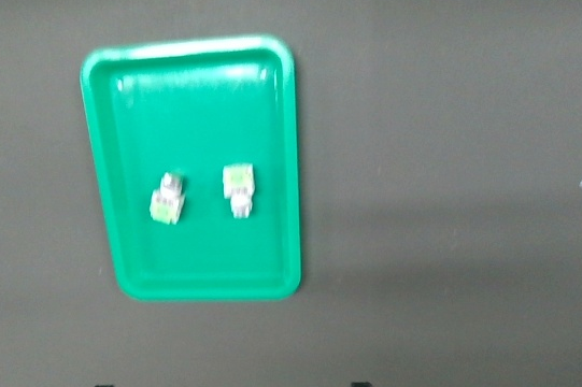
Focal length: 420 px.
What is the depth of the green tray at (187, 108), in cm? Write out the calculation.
Real size ≈ 33.4 cm
Edges: (186, 41), (195, 299)
Apparent size = √((195 - 186)² + (299 - 41)²) = 258 px
Distance from the camera = focal length · real size / apparent size = 420 · 33.4 / 258 = 54.4 cm
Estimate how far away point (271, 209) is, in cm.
56.8
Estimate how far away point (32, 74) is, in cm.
54.7
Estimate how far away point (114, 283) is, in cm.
63.7
